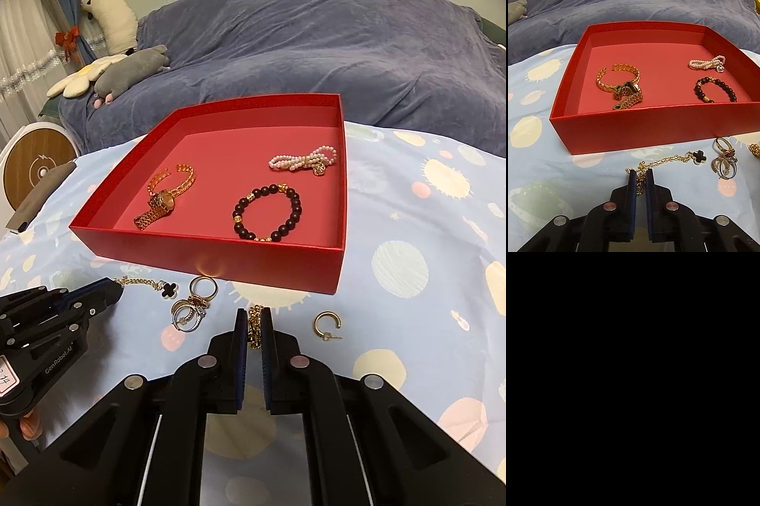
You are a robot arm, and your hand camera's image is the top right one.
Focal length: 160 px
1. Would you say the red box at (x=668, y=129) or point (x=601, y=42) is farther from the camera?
Point (x=601, y=42) is the farther one.
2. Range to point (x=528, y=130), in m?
The depth is 0.156 m.
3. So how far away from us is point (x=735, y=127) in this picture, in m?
Point (x=735, y=127) sits about 0.138 m away.
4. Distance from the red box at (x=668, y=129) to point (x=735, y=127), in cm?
My estimate is 7.5 cm.
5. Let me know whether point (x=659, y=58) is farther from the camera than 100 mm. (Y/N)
Y.
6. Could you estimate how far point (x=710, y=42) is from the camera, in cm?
26.5 cm.
